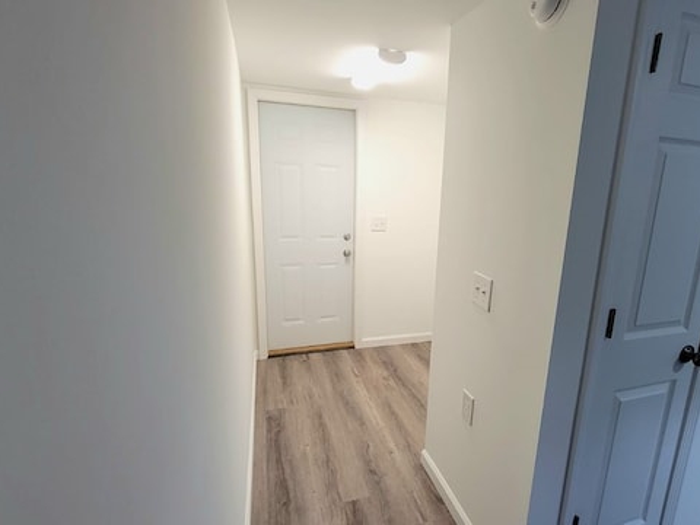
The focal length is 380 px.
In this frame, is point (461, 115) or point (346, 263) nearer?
point (461, 115)

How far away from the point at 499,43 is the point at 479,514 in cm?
184

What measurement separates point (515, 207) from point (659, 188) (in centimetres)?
44

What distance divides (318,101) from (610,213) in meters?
2.44

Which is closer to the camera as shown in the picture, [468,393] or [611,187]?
[611,187]

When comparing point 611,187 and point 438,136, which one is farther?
point 438,136

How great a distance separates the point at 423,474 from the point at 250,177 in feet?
7.72

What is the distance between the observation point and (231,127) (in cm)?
175

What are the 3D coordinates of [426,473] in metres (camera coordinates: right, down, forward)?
(0.42, 1.13, 2.00)

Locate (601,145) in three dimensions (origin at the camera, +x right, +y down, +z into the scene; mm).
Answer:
(710, -331, 991)

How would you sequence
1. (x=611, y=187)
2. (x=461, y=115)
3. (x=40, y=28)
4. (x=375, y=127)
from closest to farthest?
(x=40, y=28)
(x=611, y=187)
(x=461, y=115)
(x=375, y=127)

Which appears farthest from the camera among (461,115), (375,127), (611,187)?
(375,127)

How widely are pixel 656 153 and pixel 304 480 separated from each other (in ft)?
6.84

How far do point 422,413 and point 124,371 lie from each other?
7.82 feet

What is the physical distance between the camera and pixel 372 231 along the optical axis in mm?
3278

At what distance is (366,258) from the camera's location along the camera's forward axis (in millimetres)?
3317

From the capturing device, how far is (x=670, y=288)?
1.19m

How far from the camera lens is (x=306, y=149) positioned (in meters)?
3.09

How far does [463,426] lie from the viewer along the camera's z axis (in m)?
1.66

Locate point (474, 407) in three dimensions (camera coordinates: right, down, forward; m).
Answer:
(0.53, 0.61, 1.55)

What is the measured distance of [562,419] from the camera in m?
1.17

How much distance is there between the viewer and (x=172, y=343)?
0.65m

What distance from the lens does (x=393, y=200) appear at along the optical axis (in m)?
3.25
